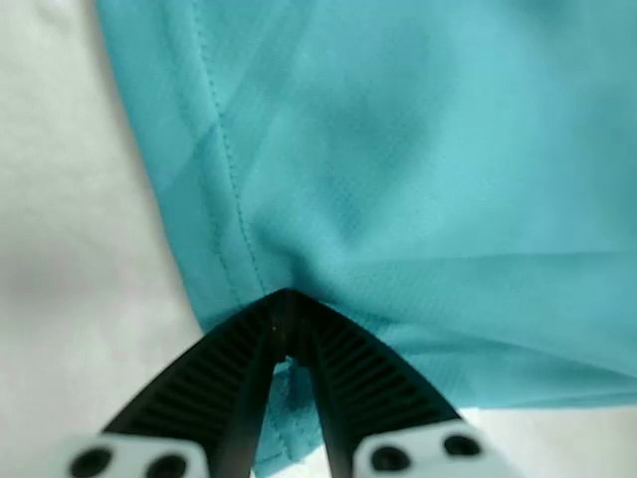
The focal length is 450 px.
1. What's the camera's distance to point (x=489, y=201), in centimetres? Tell me briefly.
11.2 cm.
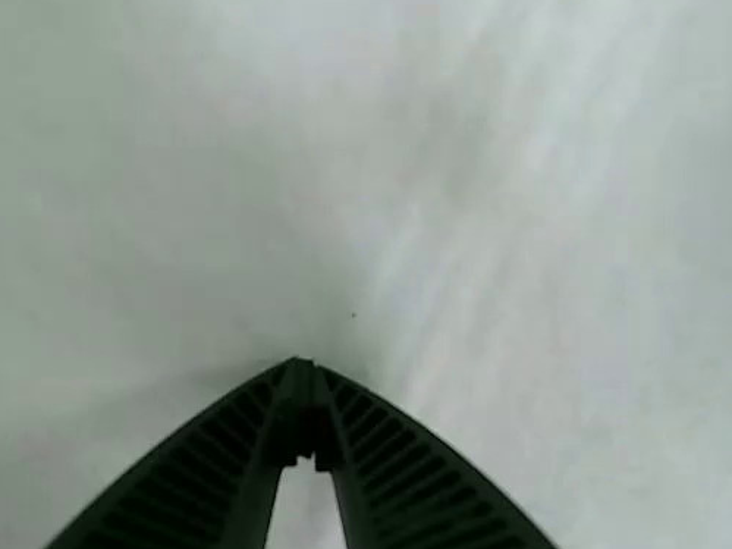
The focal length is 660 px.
2. What's the camera's distance to point (x=383, y=235), in centimetres? Tell me briefly.
11.9 cm.
